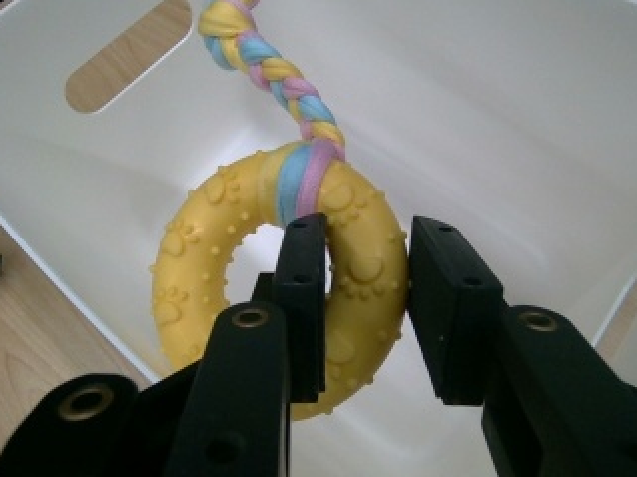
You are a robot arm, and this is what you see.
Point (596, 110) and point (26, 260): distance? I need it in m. Approximately 0.349 m.
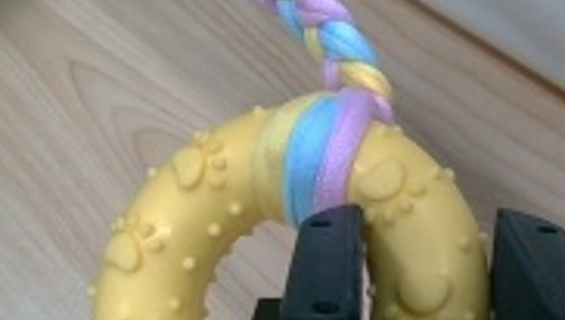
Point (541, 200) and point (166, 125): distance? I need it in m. Approximately 0.131 m.
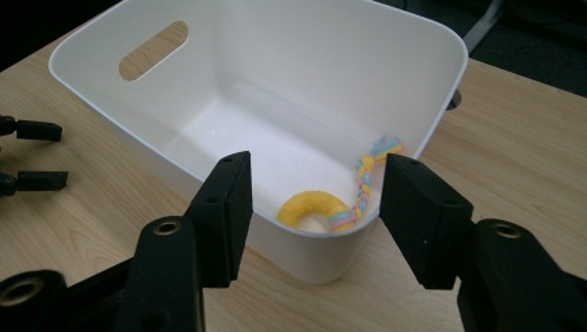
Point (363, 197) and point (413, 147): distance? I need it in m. Approximately 0.067 m.
